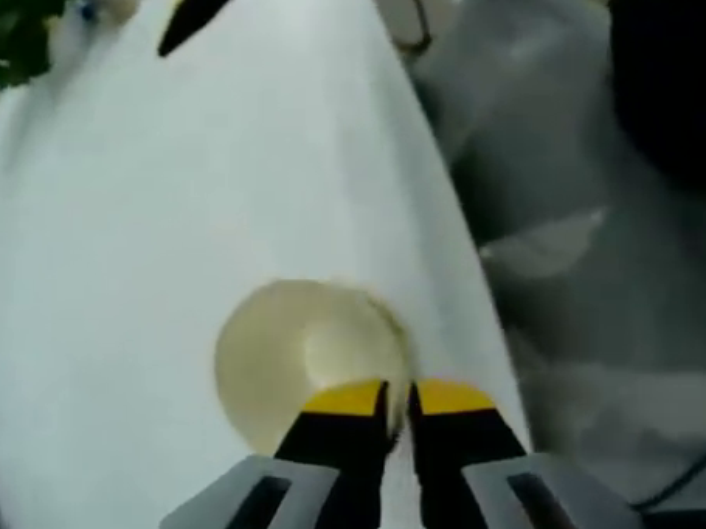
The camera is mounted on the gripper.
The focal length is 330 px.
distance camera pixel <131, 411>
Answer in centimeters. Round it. 24 cm
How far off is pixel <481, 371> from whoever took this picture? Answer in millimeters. 222 mm
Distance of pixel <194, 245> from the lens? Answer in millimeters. 261 mm
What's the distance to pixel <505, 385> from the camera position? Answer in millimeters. 218 mm
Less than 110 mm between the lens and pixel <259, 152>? no
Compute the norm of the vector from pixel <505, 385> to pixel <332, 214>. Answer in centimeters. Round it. 19 cm
